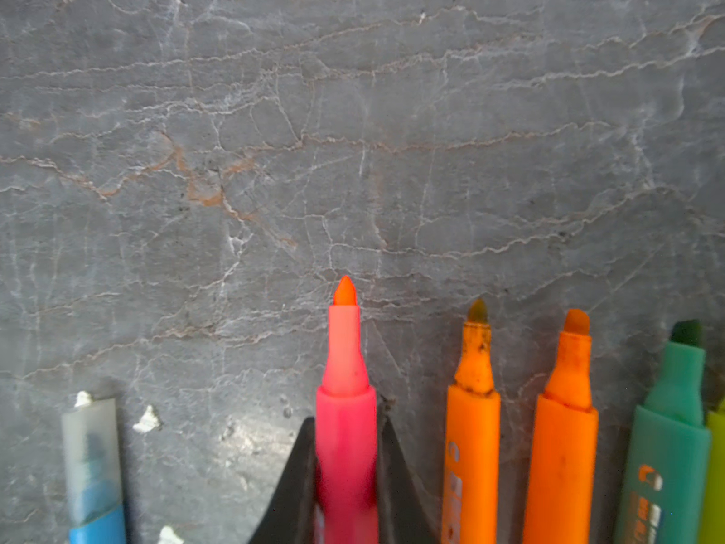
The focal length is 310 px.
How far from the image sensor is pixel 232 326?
0.115m

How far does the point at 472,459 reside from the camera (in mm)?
94

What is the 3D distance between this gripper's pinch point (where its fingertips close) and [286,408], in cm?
2.6

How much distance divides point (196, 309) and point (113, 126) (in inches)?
3.30

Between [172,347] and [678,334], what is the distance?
0.548 feet

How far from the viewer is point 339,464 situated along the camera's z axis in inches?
2.83

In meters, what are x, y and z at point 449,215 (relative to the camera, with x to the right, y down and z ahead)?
(0.030, -0.019, 0.110)

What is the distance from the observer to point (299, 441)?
8.4 cm

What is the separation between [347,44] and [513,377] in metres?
0.128

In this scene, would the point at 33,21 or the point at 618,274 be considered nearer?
the point at 618,274

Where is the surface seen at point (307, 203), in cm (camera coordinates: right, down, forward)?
(-2.1, -2.4, 11.4)

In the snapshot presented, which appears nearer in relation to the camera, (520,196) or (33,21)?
(520,196)

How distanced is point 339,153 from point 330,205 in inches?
0.73

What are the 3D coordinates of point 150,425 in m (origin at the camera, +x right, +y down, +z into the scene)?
(-0.082, 0.055, 0.115)

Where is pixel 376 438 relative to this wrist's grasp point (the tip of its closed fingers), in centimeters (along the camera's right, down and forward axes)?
(1.0, -0.6, -1.3)

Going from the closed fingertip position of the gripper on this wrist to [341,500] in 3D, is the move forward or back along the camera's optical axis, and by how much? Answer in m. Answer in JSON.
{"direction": "back", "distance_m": 0.024}

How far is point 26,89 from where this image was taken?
0.129 meters

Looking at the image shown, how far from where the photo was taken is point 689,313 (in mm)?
102

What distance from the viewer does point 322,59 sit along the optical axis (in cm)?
11.6

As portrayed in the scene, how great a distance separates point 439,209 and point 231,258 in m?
0.079

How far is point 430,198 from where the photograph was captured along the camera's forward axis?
11.0cm

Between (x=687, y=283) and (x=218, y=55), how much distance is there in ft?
0.602

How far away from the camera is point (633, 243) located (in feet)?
0.341

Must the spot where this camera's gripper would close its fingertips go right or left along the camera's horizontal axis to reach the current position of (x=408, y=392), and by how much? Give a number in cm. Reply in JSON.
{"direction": "right", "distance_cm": 2.2}
